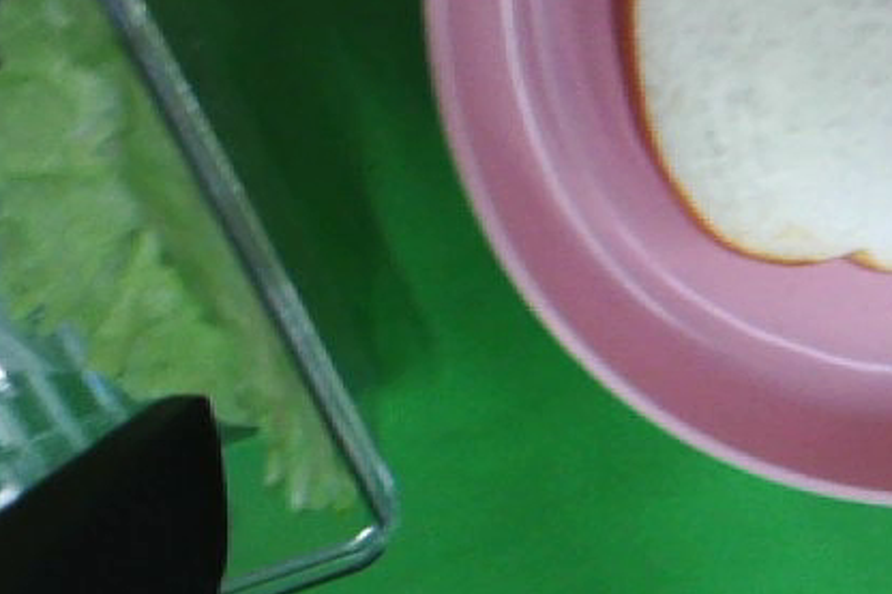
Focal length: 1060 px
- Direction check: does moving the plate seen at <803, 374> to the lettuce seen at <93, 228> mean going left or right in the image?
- Left
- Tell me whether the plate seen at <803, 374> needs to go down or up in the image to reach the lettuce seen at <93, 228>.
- Up
